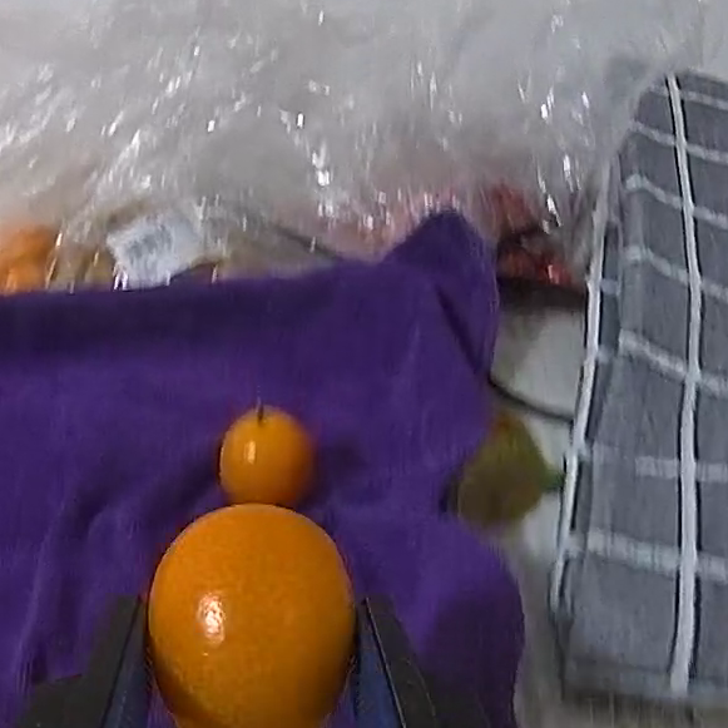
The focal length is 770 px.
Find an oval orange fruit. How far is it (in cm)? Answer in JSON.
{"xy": [252, 597], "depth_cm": 10.6}
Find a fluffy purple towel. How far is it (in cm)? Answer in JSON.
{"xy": [44, 432], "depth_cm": 31.4}
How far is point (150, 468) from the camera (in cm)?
28.3
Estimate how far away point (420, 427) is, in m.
0.247
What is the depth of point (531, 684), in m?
0.198
